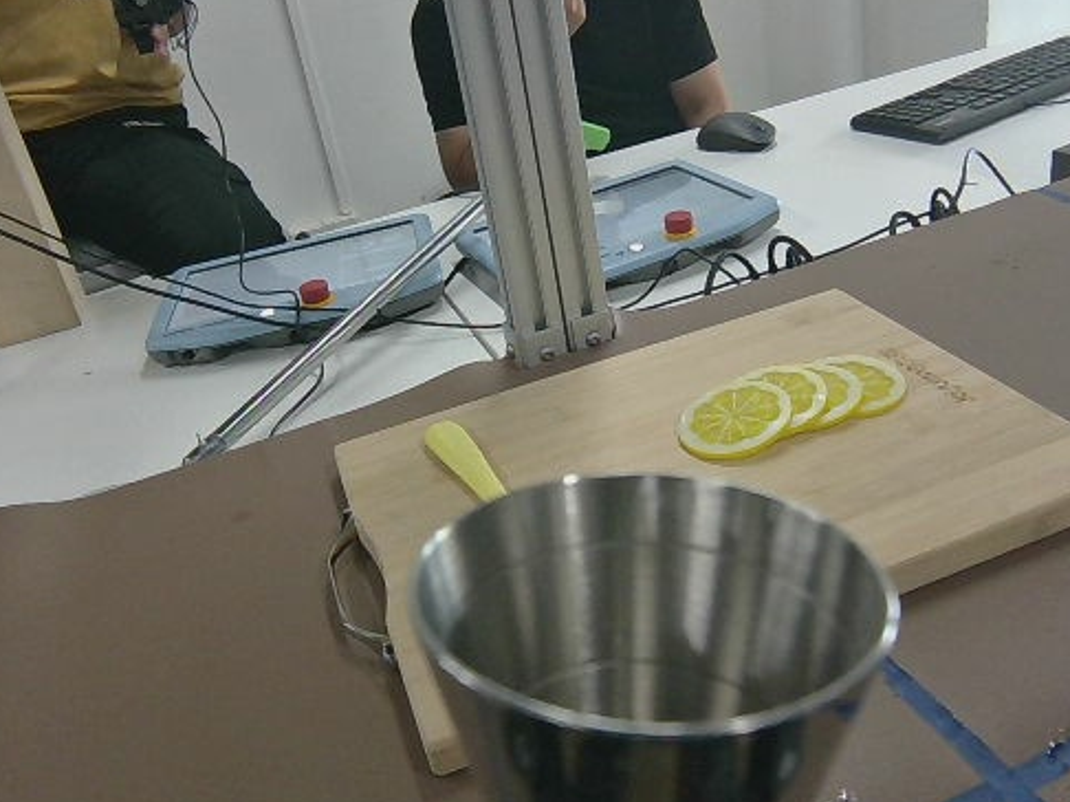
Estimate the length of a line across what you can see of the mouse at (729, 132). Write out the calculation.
True size ≈ 9.5 cm
Endpoints: (699, 132), (773, 132)
Size in pixels = 773 − 699 = 74 px
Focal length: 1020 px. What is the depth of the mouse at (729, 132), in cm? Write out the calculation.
Depth = focal length × true size ÷ size in pixels = 1020 × 9.5 ÷ 74 = 130.9 cm
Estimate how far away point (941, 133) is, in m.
1.216
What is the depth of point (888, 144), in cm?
124.4
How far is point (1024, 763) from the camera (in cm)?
34.5
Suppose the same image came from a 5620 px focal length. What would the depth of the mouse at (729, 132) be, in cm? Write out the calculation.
Depth = focal length × true size ÷ size in pixels = 5620 × 9.5 ÷ 74 = 721.5 cm
